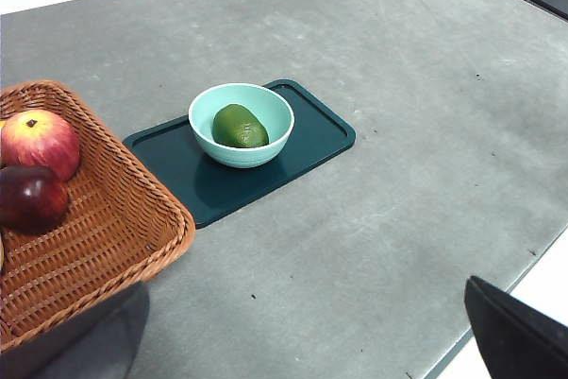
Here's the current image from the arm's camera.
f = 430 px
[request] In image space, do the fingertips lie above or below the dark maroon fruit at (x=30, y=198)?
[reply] below
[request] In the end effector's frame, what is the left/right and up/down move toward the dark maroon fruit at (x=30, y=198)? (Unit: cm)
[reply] left: 24.8cm, down: 7.1cm
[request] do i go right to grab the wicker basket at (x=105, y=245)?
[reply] no
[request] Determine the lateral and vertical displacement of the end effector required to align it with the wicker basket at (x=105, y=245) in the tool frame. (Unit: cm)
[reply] left: 20.0cm, down: 12.9cm
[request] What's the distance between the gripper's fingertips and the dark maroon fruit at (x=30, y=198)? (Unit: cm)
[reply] 35.9cm
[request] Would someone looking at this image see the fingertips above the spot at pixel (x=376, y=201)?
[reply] no
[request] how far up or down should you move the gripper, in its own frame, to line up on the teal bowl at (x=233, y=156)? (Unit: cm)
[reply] down: 6.5cm
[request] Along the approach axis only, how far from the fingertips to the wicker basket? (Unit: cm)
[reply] 27.0cm
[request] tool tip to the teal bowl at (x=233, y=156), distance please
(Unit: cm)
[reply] 37.6cm
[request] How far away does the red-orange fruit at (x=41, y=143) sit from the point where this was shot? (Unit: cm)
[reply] 41.4cm
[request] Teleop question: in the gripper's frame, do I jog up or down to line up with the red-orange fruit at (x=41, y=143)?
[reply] down
